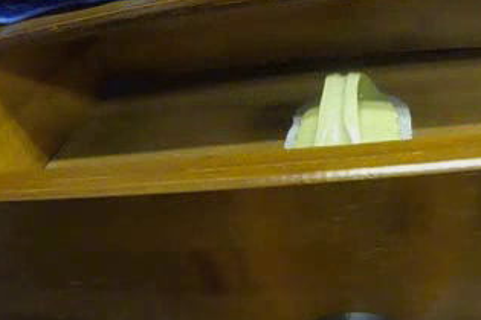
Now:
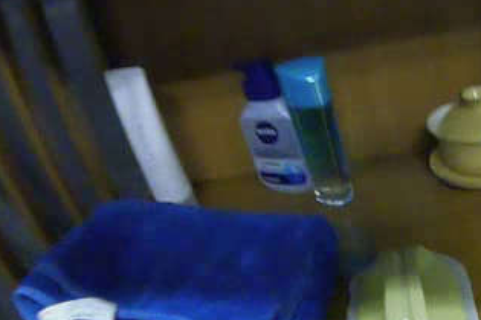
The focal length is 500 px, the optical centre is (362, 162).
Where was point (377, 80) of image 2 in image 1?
out of view
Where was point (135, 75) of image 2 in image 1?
out of view
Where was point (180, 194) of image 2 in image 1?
out of view
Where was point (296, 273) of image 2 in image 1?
out of view
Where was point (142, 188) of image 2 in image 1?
out of view
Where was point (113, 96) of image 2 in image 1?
out of view
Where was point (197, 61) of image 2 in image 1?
out of view
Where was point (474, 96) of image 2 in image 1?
out of view
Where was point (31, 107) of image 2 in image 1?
out of view
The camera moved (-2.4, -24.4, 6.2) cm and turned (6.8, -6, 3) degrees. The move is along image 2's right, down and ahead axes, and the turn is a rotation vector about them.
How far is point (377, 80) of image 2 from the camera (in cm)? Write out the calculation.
Match in image 1: out of view, so can't triangulate
Depth ≈ 45.6 cm
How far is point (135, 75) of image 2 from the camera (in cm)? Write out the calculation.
Match in image 1: out of view, so can't triangulate
Depth ≈ 37.4 cm
